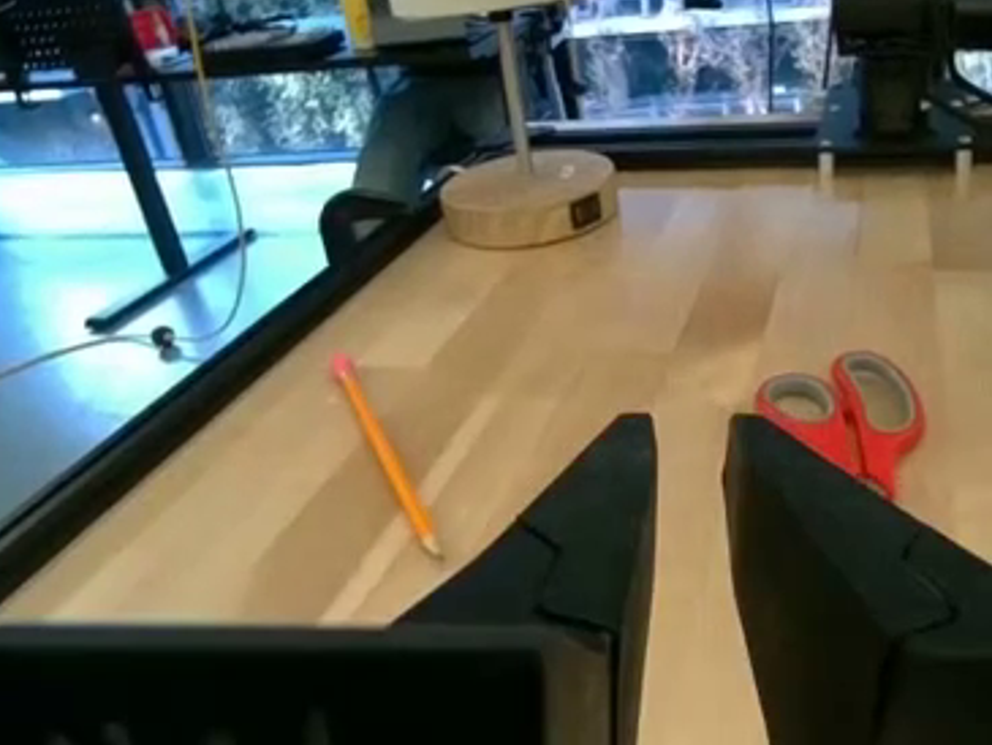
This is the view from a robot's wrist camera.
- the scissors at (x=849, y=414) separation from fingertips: 31.6 centimeters.
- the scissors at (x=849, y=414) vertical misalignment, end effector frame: Down 13.0 centimeters.
